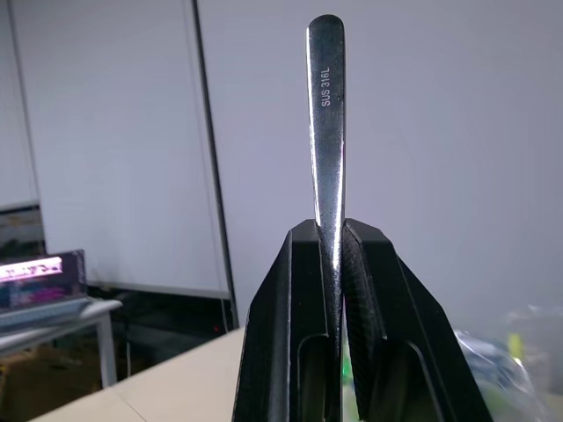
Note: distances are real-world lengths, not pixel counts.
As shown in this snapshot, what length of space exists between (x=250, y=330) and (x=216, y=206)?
998mm

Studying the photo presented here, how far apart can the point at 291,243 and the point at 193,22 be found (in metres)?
1.08

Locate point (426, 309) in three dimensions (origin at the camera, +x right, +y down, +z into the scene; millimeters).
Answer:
(27, 18, 64)

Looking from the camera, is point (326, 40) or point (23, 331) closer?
point (326, 40)

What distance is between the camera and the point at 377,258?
0.236ft

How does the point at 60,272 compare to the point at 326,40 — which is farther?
the point at 60,272

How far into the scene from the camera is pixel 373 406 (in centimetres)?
6.5

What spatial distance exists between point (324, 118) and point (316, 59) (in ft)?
0.06

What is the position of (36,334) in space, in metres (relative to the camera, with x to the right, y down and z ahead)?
(-0.728, 0.372, 1.030)

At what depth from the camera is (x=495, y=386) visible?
397mm

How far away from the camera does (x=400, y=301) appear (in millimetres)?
63

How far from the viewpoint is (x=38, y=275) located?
1.18 metres

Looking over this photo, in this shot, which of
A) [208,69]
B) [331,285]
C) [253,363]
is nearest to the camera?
[253,363]

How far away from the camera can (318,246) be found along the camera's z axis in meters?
0.08

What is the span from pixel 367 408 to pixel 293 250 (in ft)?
0.11

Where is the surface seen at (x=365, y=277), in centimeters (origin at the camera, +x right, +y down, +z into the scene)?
(1.7, 1.3, 6.8)

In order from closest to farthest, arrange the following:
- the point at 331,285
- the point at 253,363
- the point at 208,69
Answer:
the point at 253,363
the point at 331,285
the point at 208,69

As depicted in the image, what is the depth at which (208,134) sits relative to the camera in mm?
1019

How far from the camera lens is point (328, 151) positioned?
0.324 feet

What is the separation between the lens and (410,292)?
0.07m

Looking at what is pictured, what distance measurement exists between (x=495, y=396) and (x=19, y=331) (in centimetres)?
124.5

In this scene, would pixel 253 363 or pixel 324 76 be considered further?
pixel 324 76

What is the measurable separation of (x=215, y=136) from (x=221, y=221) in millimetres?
252
